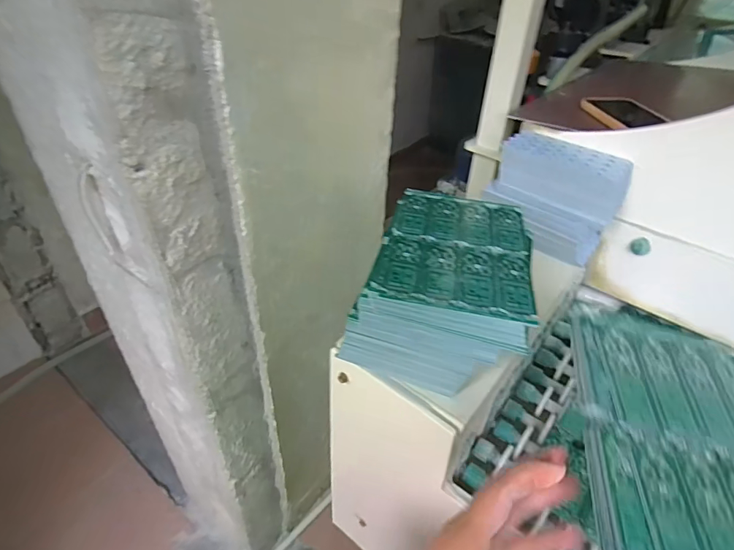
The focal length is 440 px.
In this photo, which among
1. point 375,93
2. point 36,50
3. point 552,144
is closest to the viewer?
point 36,50

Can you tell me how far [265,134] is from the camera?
22.90 inches

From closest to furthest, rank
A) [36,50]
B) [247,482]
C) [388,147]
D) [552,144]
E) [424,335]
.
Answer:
1. [424,335]
2. [36,50]
3. [552,144]
4. [388,147]
5. [247,482]

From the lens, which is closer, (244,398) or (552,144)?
(552,144)

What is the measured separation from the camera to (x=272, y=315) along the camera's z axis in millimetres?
765

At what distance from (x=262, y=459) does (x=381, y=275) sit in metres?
0.821

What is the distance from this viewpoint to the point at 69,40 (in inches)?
15.98

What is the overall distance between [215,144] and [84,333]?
6.421 feet

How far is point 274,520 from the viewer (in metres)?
1.266

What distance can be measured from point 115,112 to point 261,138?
17.7 centimetres

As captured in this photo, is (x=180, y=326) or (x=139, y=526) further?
(x=139, y=526)

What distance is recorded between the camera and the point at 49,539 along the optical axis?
5.820 ft

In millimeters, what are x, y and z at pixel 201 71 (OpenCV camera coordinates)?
(-179, -221, 482)

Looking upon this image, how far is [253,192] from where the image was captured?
0.598m

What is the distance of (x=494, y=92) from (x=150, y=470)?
160.1cm

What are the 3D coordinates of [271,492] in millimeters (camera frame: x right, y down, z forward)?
(-247, 561, 1155)

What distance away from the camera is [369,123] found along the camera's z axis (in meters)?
0.760

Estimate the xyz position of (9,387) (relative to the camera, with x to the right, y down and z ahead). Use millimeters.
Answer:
(-1514, 475, 1899)

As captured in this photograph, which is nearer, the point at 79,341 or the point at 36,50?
the point at 36,50

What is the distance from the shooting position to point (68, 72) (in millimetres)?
436

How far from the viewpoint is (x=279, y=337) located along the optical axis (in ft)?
2.680

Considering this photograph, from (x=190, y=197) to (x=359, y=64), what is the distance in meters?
0.339

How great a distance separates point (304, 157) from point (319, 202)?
0.312ft
